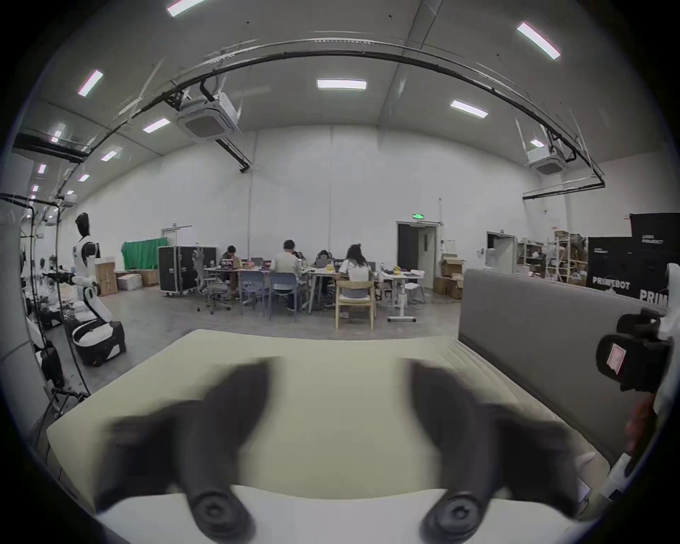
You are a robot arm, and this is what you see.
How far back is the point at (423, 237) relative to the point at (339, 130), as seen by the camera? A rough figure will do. 109 cm.
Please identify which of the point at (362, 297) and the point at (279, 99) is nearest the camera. The point at (362, 297).
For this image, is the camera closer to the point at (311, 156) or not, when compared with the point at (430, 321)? No.
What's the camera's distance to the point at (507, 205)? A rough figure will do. 604 cm.
